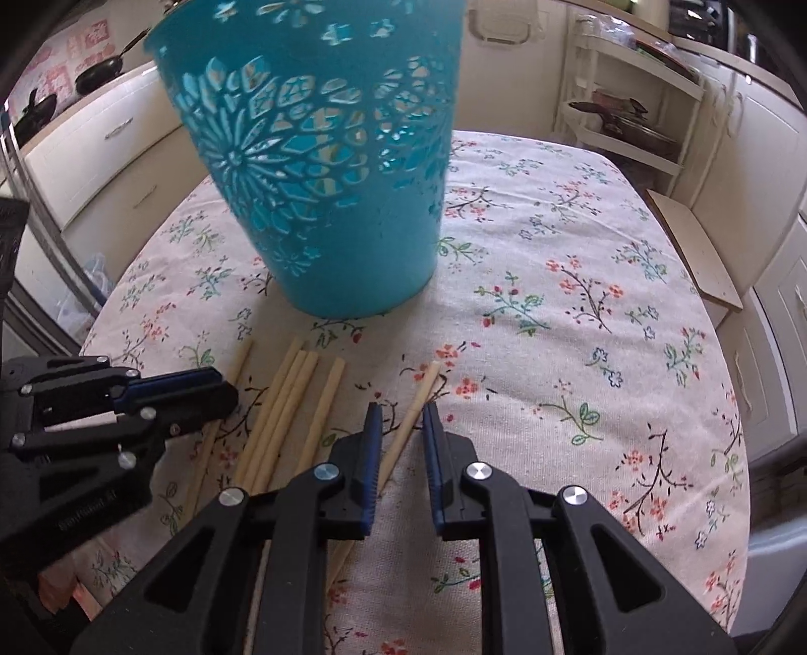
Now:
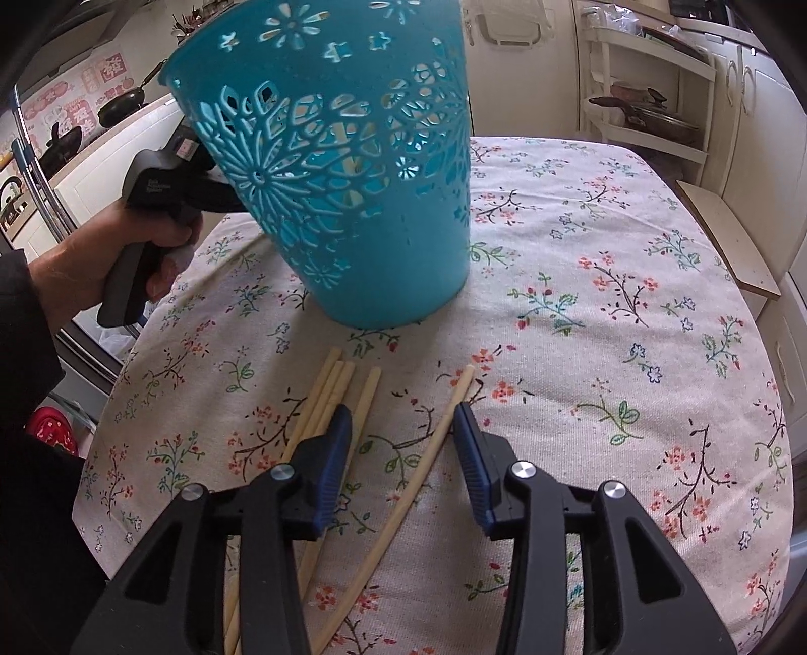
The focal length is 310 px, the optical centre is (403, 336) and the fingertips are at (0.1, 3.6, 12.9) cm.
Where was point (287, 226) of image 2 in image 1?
[259, 210]
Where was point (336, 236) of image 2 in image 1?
[309, 223]
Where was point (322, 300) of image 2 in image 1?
[287, 287]
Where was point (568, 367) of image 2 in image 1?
[531, 367]
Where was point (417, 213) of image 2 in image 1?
[393, 207]
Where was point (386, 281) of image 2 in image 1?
[354, 272]
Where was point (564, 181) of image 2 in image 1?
[537, 182]
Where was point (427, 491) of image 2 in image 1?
[391, 486]
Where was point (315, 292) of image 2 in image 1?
[281, 279]
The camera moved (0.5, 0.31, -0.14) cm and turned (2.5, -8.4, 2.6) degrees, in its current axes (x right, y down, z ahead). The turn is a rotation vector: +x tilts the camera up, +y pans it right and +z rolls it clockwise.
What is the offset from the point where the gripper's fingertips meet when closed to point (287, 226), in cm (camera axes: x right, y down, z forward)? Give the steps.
In image 1: (259, 210)
Lens distortion: too large to triangulate
Estimated depth ≈ 11.1 cm
Right of the camera ≈ -4.6 cm
Down from the camera ≈ -4.4 cm
Offset = (right, down, depth) − fingertips = (-4.6, -4.4, 11.1) − (0.1, 3.6, 12.9) = (-4.7, -8.0, -1.8) cm
If I closed now, would that point be between the fingertips? no
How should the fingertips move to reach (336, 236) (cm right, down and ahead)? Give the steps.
In image 1: (309, 223)
Lens distortion: too large to triangulate
Estimated depth ≈ 11.1 cm
Right of the camera ≈ -2.5 cm
Down from the camera ≈ -3.8 cm
Offset = (right, down, depth) − fingertips = (-2.5, -3.8, 11.1) − (0.1, 3.6, 12.9) = (-2.6, -7.4, -1.8) cm
If I closed now, would that point be between the fingertips? no
